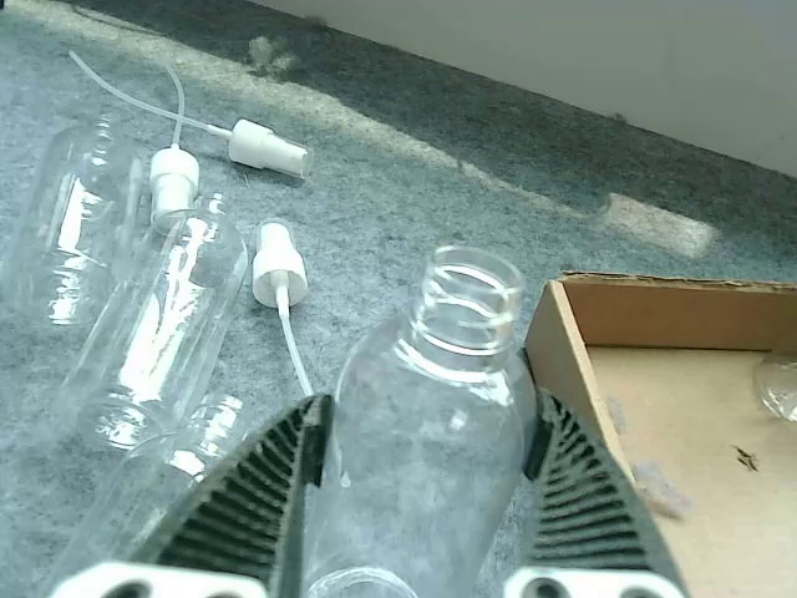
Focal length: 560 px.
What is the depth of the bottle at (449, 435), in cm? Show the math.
Physical span ≈ 4.3 cm
Edges: (335, 411), (525, 451)
Apparent span = √((525 − 335)² + (451 − 411)²) = 194 px
Depth = focal length × physical span ÷ apparent span = 560 × 4.3 ÷ 194 = 12.4 cm
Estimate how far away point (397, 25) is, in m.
0.43
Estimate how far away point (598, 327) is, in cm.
24.6
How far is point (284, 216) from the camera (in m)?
0.29
